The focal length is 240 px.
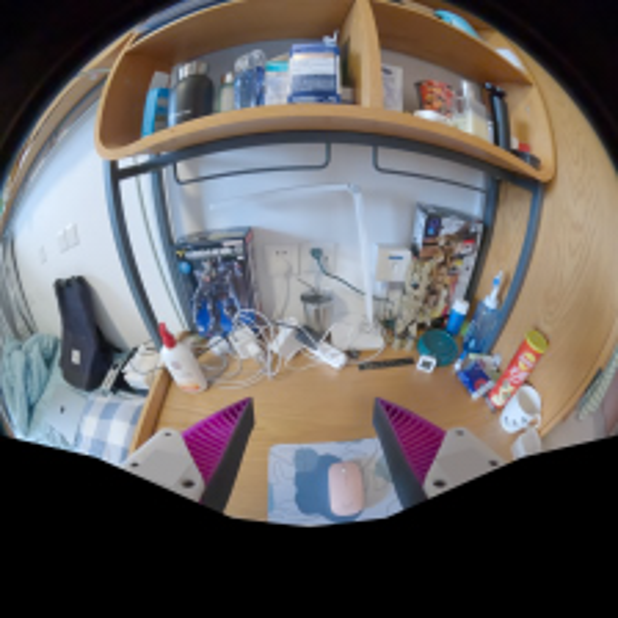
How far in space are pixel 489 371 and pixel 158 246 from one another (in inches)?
39.58

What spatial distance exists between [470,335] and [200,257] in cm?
76.6

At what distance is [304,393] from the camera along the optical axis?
0.541 meters

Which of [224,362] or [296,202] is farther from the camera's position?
[224,362]

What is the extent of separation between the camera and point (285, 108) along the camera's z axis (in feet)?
0.683

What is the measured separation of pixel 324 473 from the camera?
37.9 cm

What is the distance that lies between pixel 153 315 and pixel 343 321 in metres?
0.522

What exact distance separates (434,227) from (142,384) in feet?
3.139

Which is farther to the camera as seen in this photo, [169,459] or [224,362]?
[224,362]

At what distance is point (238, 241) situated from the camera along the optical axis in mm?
520

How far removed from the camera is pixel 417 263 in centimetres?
50.1

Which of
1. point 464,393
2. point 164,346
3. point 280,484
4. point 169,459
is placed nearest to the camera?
point 169,459

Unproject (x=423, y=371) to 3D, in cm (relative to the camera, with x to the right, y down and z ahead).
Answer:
(30.0, 16.6, 57.3)

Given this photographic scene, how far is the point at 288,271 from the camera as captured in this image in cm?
64.8

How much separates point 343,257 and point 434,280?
25.9 centimetres

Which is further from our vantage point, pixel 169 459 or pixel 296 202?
pixel 296 202

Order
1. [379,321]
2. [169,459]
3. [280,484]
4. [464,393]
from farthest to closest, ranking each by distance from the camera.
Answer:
1. [379,321]
2. [464,393]
3. [280,484]
4. [169,459]

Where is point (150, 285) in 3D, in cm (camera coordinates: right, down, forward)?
(-52.5, -7.5, 66.7)

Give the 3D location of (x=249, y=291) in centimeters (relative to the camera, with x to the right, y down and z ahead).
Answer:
(-15.2, -4.4, 59.9)

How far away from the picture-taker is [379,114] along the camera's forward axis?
0.212m

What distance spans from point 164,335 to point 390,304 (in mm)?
590

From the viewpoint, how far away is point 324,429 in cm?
46.3

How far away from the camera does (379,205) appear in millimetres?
552
